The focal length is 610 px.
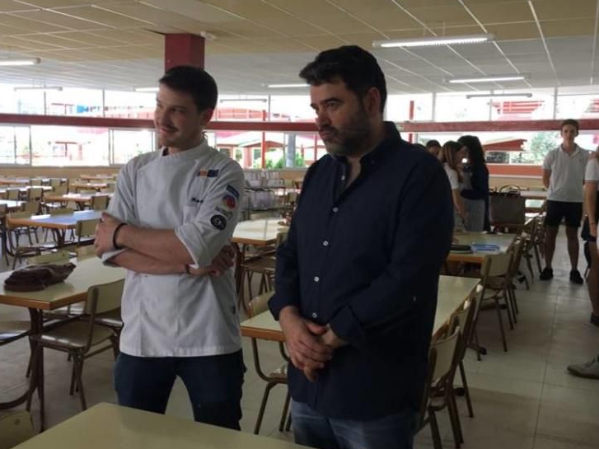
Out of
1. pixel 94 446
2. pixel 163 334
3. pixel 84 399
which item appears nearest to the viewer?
pixel 94 446

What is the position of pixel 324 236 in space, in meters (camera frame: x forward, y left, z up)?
(1.57, -0.06, -0.03)

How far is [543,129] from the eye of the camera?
1602 centimetres

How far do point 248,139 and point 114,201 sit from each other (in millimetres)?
17962

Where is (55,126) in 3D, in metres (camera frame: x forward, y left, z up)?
(16.66, 6.78, 2.73)

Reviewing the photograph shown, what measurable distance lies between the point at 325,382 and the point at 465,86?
14016 mm

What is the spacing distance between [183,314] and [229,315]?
5.7 inches

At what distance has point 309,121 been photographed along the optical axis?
1807 centimetres

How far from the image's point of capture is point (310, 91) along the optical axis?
1597 mm

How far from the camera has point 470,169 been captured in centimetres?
601

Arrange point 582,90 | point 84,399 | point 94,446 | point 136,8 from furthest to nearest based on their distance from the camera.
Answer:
point 582,90 → point 136,8 → point 84,399 → point 94,446

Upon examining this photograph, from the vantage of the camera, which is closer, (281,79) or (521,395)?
(521,395)

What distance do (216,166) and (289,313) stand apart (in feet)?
1.88

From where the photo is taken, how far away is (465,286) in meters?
3.67

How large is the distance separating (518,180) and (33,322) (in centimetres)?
1523

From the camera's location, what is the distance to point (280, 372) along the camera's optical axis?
292 cm

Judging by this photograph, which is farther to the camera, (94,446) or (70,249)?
(70,249)

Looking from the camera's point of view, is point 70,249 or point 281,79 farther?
point 281,79

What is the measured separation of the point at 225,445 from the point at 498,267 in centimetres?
334

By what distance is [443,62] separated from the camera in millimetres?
10697

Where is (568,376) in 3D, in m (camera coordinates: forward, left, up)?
(4.09, -1.77, -1.00)

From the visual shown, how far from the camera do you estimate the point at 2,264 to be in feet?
24.2

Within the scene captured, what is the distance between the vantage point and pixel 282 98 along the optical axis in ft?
59.4
